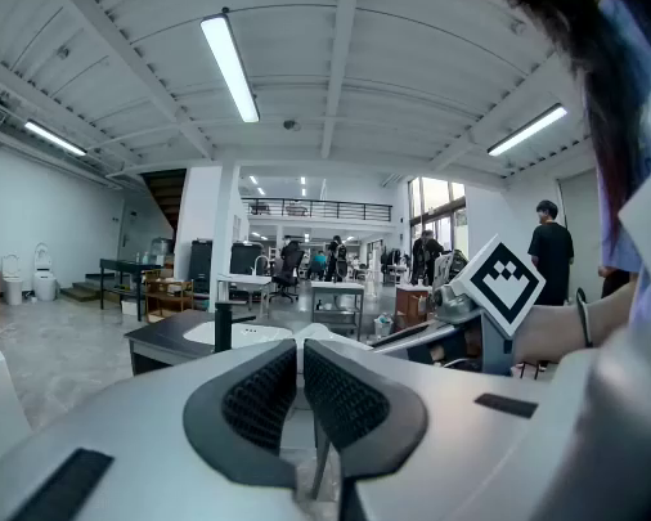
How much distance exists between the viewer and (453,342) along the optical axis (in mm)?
156

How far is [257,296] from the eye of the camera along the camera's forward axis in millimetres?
3363

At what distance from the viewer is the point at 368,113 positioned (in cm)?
203.4

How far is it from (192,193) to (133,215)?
2.68 metres

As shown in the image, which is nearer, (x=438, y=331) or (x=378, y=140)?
(x=438, y=331)

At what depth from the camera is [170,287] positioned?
2.68m

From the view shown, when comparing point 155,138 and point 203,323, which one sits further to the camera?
point 155,138

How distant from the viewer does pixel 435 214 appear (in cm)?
547.2

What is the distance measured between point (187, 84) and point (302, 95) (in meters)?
1.34

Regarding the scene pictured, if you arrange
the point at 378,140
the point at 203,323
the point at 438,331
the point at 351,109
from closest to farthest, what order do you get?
the point at 438,331, the point at 203,323, the point at 351,109, the point at 378,140

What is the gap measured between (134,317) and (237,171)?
9.643 ft

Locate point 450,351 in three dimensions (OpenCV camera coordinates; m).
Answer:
(0.114, 0.083, 0.158)

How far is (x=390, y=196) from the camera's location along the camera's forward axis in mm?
5224

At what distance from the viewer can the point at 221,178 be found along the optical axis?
268.0 cm

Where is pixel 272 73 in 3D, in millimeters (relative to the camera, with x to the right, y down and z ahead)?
(-476, -1868, 1396)

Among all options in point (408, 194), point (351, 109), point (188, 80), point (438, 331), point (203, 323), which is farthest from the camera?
point (408, 194)

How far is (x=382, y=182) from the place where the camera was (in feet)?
16.93

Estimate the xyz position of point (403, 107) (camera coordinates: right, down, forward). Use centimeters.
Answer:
(98.1, -177.1, 186.3)

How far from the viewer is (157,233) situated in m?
4.16

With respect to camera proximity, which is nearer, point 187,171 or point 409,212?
point 187,171

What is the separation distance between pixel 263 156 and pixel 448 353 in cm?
329.9

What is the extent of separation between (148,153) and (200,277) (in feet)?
8.78

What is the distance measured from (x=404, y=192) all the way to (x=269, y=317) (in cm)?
486.3
